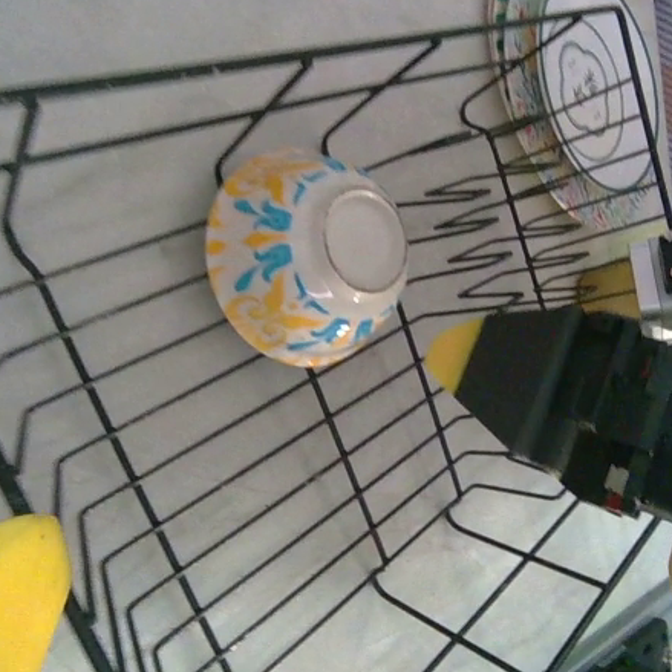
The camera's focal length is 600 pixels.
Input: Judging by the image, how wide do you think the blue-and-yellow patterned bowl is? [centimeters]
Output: 10.8
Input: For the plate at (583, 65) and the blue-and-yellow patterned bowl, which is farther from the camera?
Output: plate
